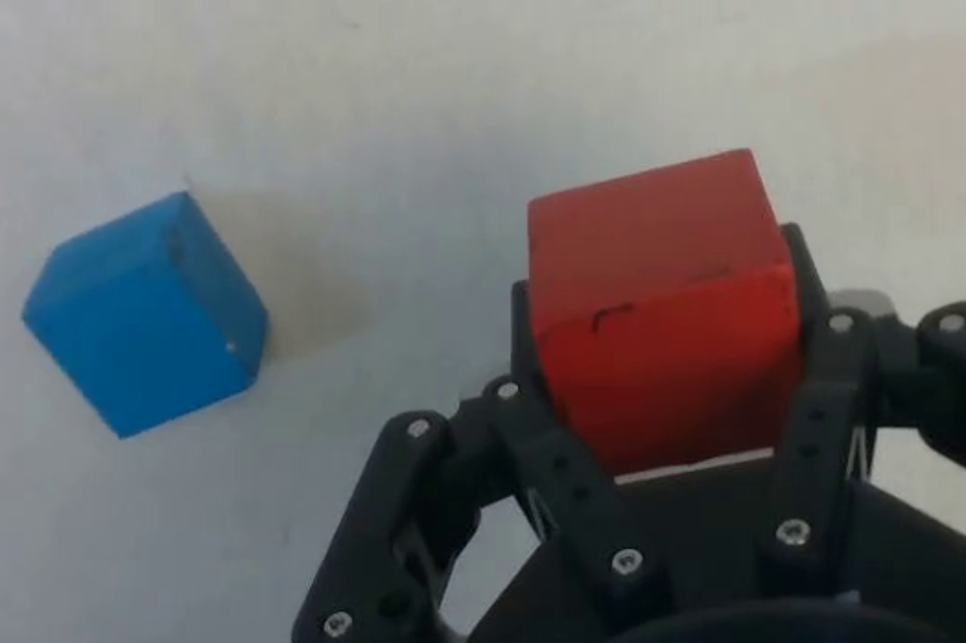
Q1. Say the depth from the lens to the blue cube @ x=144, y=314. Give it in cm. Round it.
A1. That's 33 centimetres.

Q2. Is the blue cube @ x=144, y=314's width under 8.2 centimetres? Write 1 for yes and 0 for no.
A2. 1

